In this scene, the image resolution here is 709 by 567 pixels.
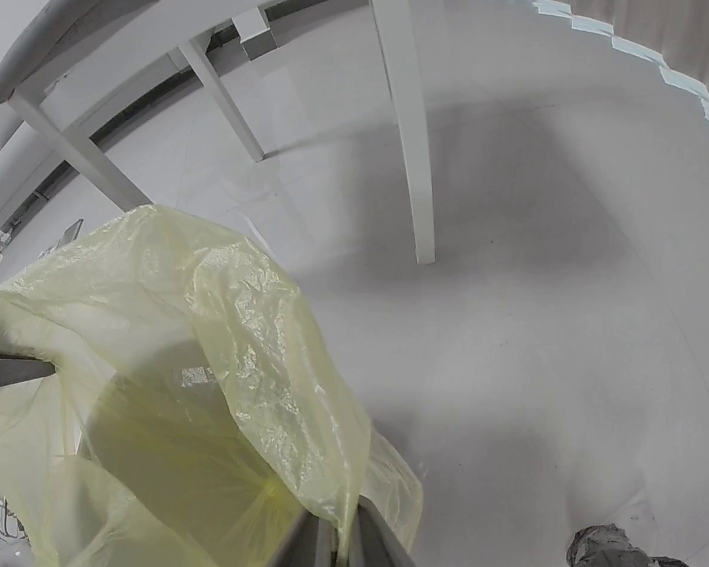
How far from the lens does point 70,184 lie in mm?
1247

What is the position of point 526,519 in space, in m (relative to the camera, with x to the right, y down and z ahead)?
(0.194, 0.244, 0.247)

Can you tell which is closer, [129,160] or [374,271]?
[374,271]

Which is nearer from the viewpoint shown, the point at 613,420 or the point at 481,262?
the point at 613,420

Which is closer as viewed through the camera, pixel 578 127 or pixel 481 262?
pixel 481 262

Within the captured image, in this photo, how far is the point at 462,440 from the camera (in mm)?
310

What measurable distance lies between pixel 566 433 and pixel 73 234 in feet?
4.840

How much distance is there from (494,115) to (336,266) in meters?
0.472

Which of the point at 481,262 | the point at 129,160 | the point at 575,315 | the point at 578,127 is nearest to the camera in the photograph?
the point at 575,315

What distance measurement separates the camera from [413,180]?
32.0 cm

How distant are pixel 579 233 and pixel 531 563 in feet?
1.440

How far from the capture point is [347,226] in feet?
1.694

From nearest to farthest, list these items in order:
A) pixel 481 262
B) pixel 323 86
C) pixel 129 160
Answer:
pixel 481 262
pixel 323 86
pixel 129 160

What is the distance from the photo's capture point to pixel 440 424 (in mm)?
326

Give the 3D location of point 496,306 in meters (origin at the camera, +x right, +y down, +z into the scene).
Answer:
(0.184, 0.025, 0.383)

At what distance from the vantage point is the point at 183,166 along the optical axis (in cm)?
82.7

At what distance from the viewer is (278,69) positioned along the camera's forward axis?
1.033m

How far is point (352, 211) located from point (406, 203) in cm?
9.2

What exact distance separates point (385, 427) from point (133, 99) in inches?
67.07

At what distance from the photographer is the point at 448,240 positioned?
45.3 centimetres

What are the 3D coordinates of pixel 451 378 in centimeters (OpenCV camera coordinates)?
(11.8, 11.1, 35.0)

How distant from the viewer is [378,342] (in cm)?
39.7

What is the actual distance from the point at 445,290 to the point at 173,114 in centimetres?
138.5
